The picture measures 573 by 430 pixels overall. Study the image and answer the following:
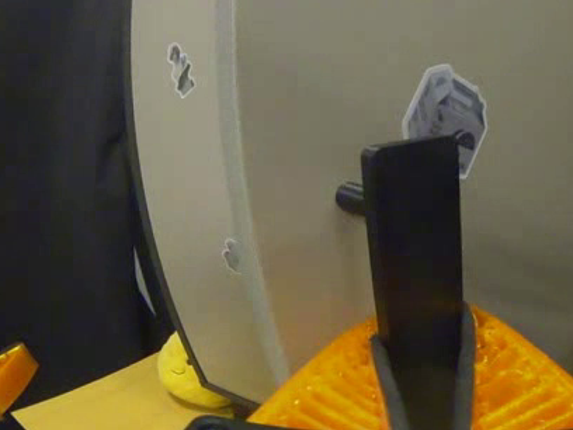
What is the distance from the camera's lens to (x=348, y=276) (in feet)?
0.508

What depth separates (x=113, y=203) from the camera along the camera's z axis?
0.697 metres

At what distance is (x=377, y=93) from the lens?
13.9 centimetres

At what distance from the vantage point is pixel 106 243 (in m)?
0.707

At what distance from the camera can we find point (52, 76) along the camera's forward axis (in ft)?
2.029

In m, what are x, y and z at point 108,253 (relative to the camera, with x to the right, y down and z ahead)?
(-0.300, 0.085, 0.711)

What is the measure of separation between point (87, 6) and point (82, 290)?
0.510 m

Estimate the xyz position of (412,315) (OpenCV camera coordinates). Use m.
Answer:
(0.035, 0.035, 0.128)

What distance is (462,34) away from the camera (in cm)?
14.1

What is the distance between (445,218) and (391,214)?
0.062 feet

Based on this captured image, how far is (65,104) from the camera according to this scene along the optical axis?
0.639 m

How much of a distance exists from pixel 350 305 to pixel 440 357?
0.125 ft

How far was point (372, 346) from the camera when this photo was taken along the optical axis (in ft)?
0.419

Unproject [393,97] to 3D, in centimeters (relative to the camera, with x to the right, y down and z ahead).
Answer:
(3.5, -4.4, 14.1)

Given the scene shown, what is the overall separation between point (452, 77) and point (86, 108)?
0.651 m

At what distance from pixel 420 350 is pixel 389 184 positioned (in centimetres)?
6.1

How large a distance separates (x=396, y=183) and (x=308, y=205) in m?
0.037

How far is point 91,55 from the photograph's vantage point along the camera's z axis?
0.638 meters
